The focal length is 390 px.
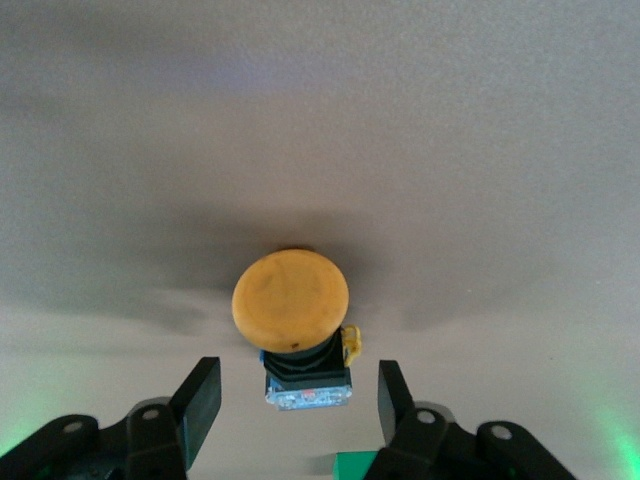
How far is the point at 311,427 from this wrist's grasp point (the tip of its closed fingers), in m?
0.125

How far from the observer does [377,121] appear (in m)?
0.105

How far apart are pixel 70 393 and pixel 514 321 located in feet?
0.776

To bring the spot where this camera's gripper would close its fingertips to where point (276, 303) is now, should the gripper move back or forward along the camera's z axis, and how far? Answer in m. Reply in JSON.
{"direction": "back", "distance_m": 0.044}

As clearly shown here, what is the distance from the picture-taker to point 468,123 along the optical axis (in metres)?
0.106

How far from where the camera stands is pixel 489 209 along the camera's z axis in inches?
5.11

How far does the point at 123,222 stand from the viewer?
125 millimetres

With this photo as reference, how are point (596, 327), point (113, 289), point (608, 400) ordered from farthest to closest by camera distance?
point (608, 400) > point (596, 327) > point (113, 289)

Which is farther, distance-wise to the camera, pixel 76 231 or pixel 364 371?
pixel 364 371

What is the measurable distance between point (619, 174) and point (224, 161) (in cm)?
12.3

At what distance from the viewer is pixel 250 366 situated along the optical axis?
0.658ft

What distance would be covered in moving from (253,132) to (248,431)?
0.232 m

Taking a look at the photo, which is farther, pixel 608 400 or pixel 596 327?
pixel 608 400

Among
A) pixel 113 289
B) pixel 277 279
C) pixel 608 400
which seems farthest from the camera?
pixel 608 400

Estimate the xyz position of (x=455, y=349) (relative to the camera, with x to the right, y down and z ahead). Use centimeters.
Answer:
(6.8, 5.4, 19.9)

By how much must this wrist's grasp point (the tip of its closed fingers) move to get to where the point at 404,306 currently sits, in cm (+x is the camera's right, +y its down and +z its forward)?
(4.6, -3.5, 0.4)

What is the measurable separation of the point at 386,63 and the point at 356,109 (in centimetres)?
1.3

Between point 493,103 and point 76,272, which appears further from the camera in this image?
point 76,272

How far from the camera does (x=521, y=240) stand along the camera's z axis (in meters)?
0.142

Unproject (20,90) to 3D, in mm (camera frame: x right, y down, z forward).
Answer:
(-73, -37, 93)

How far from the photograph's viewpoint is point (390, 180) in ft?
0.391

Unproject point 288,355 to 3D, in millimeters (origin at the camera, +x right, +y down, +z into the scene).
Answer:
(-12, 37, 129)

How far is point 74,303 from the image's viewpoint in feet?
0.507

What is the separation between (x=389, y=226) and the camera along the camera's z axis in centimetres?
13.3

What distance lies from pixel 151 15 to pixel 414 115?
6.7 cm

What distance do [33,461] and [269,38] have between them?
113 mm

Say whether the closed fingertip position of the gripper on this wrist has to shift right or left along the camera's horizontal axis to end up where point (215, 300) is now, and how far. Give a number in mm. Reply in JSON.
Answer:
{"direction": "left", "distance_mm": 34}
